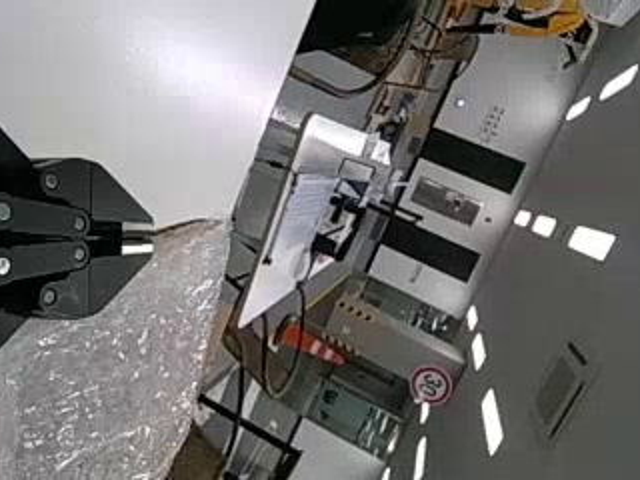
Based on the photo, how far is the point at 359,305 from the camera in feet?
27.695

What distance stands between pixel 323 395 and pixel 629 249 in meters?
8.248

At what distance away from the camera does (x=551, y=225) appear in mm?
6613

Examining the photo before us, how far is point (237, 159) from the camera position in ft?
1.719

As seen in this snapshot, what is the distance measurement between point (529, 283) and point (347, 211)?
5802 millimetres

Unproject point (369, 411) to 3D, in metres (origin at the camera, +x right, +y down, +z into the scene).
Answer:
(1.183, 4.129, 10.412)

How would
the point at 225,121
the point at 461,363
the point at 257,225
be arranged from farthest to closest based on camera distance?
the point at 461,363 > the point at 257,225 > the point at 225,121

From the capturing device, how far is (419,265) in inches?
397.59

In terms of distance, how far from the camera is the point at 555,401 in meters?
3.865

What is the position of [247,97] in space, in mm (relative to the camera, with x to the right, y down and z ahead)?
(-81, -160, 483)

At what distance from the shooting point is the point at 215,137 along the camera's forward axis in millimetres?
464

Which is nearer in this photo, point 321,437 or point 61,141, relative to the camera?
point 61,141

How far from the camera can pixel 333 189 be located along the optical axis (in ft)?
4.589

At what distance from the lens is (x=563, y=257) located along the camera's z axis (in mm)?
5436

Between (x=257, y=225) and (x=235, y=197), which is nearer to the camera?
(x=235, y=197)

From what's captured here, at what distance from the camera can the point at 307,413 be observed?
1067.7 centimetres

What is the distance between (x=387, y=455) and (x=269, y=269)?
34.444 feet

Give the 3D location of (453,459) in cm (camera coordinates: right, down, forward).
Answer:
(186.4, 307.4, 601.2)

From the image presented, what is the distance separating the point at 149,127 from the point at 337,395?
430.89 inches

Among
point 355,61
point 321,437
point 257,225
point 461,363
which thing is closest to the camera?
point 355,61

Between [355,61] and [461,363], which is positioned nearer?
[355,61]

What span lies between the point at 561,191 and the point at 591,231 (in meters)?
2.326

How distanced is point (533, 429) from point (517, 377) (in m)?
1.099
